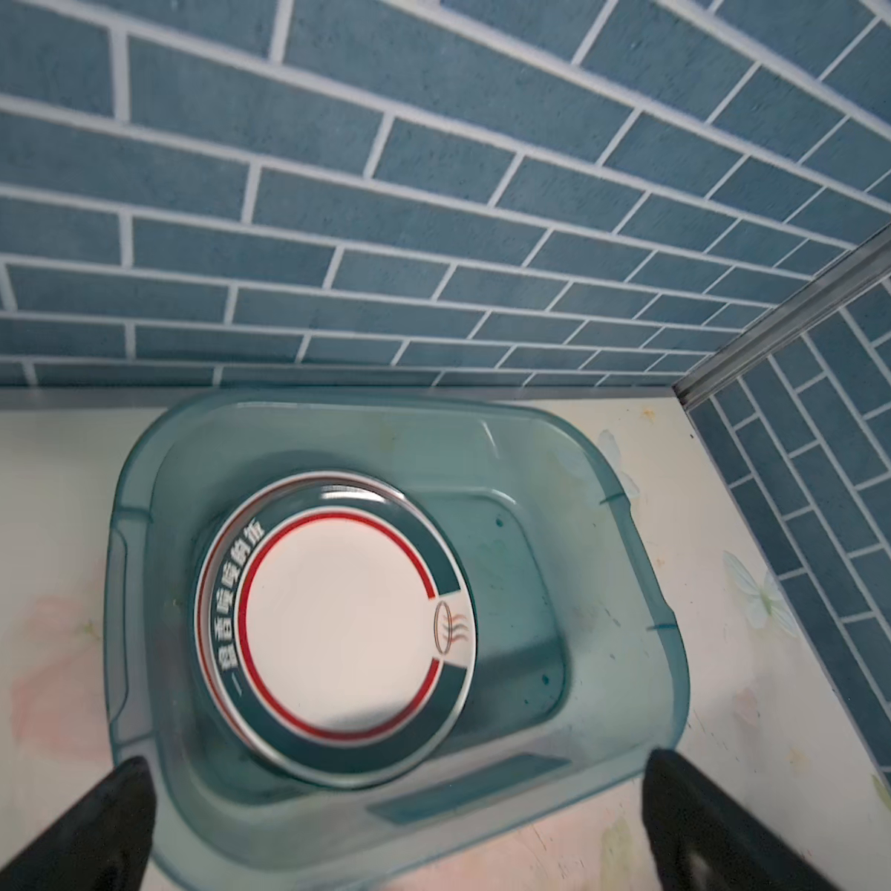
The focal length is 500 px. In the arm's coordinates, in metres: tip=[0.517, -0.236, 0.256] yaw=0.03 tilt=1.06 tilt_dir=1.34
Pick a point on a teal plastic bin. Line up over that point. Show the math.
Teal plastic bin: pixel (590, 502)
Spot straight below the gripper: (222, 783)
Error right in the image ≈ 0.262 m
Error up in the image ≈ 0.194 m
Image right, in the arm's axes = (cos(yaw), sin(yaw)) = (cos(0.03), sin(0.03)) = (1.000, 0.030)
Image up, in the arm's axes = (-sin(yaw), cos(yaw)) = (-0.030, 1.000)
Move = error right * image right + error up * image up = 0.262 * (1.000, 0.030) + 0.194 * (-0.030, 1.000) = (0.256, 0.202) m
New position = tip + move = (0.517, -0.236) + (0.256, 0.202) = (0.773, -0.034) m
Length of the move = sqrt(0.256^2 + 0.202^2) = 0.326 m
Lined up before moving (within 0.02 m)? 0.326 >= 0.02, so no
